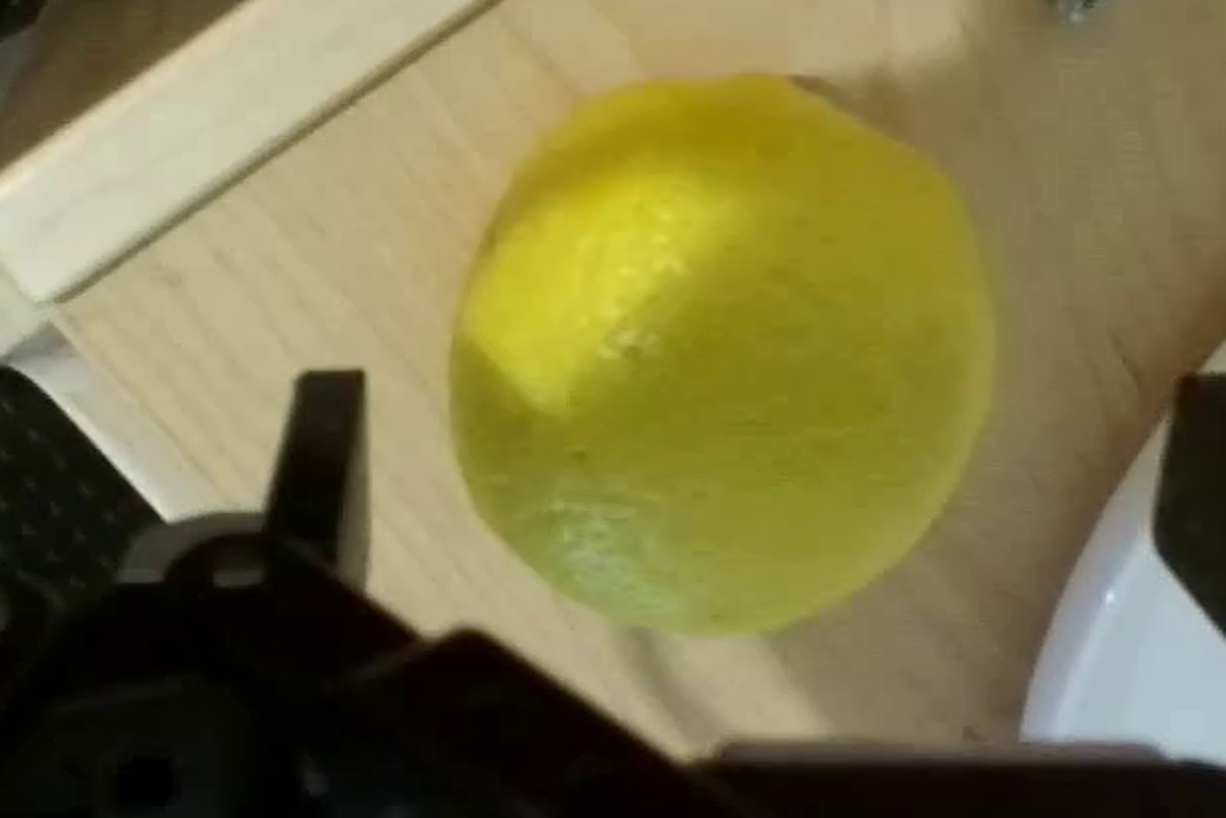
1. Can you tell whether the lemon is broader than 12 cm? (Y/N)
N.
